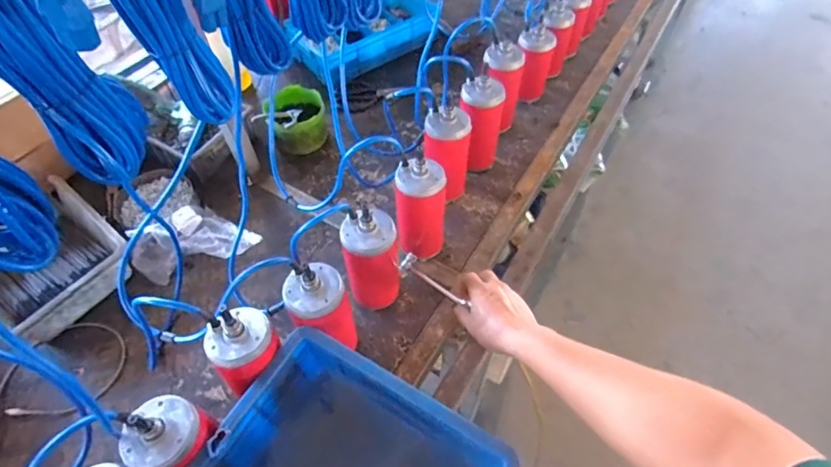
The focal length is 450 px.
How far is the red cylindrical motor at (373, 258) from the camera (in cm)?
66.1
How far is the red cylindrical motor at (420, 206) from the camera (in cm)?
72.1
